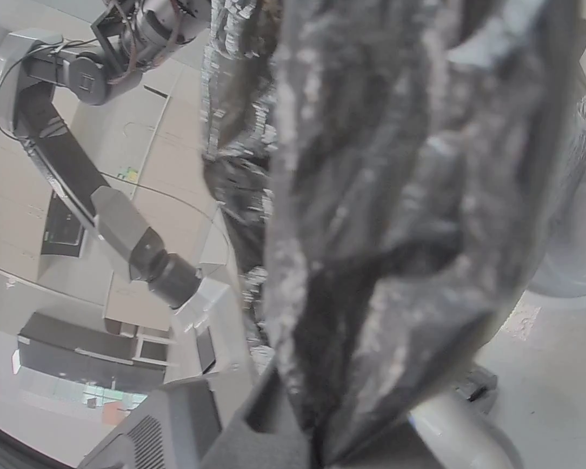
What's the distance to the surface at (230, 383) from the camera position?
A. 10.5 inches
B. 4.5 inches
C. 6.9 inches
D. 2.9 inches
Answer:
A
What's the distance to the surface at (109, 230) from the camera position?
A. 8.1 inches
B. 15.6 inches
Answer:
B
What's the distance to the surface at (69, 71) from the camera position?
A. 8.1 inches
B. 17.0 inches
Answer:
A
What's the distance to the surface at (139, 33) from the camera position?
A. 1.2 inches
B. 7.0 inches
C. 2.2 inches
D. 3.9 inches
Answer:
B
